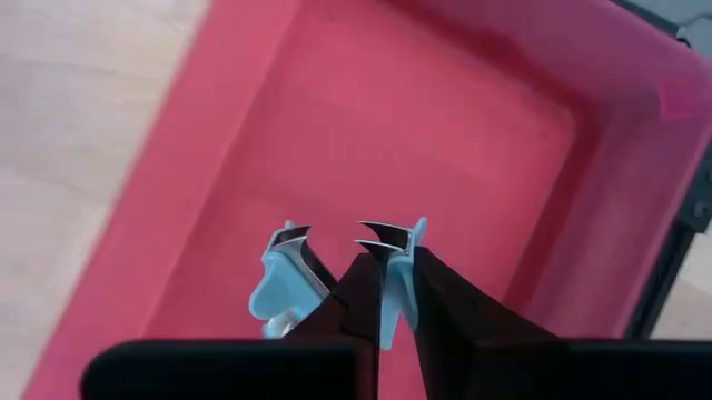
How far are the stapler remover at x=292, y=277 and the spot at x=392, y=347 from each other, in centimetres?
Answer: Measured point to point, the stapler remover at x=292, y=277 and the spot at x=392, y=347 are 10.6 centimeters apart.
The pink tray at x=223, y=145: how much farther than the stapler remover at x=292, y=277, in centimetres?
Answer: The difference in camera distance, the pink tray at x=223, y=145 minus the stapler remover at x=292, y=277, is 7.2 centimeters.
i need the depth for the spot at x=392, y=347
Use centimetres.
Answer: The spot at x=392, y=347 has a depth from the camera of 19.2 centimeters.
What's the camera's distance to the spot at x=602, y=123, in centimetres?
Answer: In camera coordinates, the spot at x=602, y=123 has a depth of 18.4 centimeters.
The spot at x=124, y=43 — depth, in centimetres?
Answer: Along the camera's viewing axis, the spot at x=124, y=43 is 17.5 centimeters out.
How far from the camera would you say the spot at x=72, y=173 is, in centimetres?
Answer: The distance from the camera to the spot at x=72, y=173 is 17.4 centimeters.
